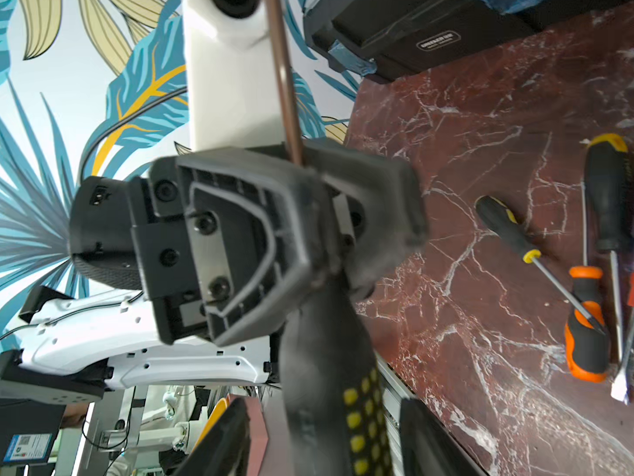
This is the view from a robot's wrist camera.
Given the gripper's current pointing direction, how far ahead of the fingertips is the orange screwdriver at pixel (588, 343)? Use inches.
4.0 in
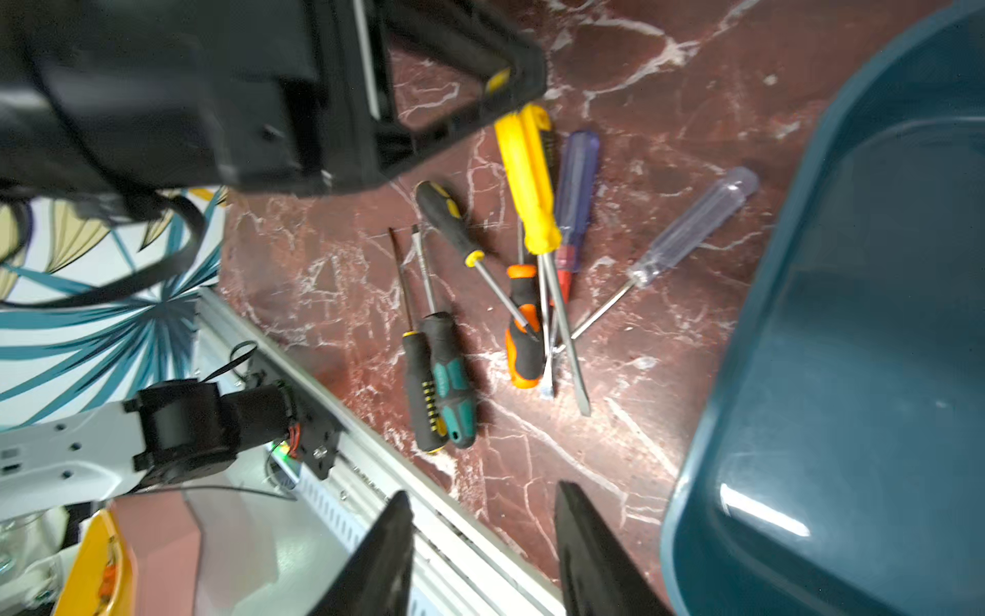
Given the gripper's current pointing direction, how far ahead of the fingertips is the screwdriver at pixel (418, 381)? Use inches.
6.6 in
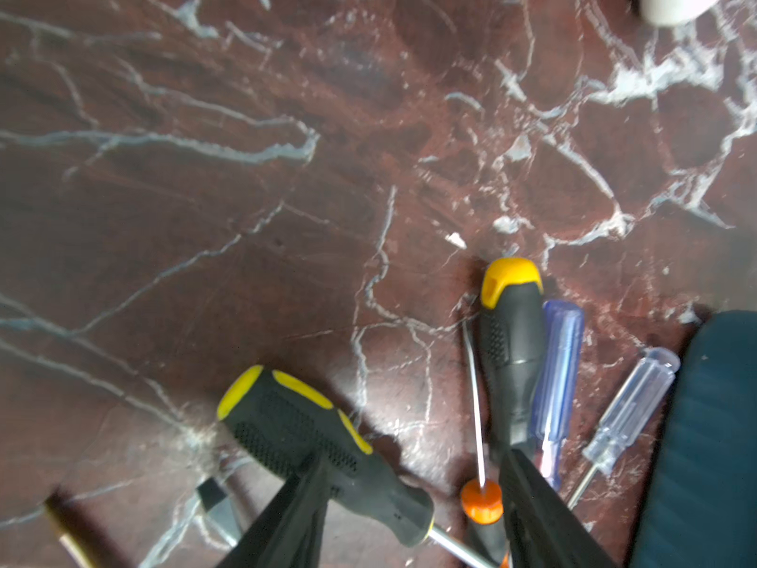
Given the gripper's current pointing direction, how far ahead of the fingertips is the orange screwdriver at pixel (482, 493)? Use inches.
0.9 in
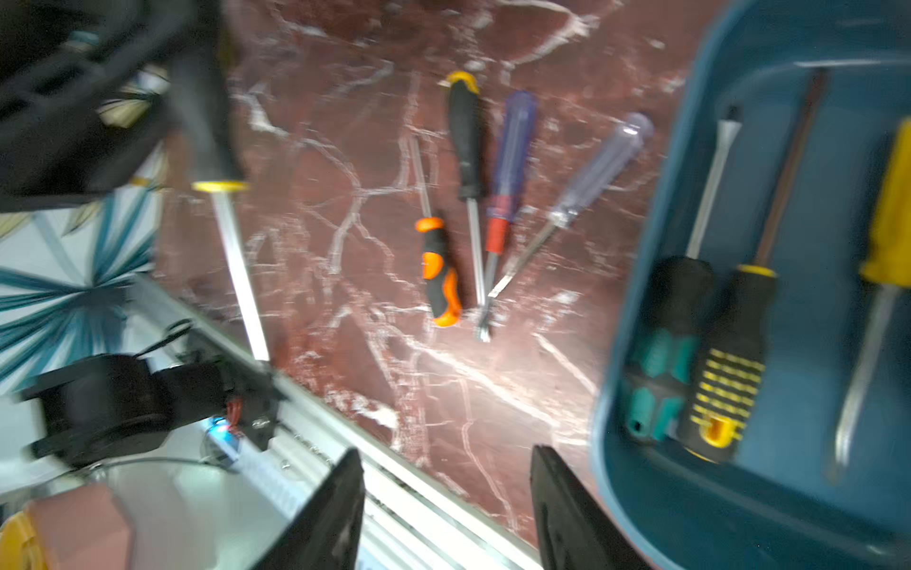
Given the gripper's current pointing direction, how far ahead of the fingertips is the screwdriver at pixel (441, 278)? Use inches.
6.0 in
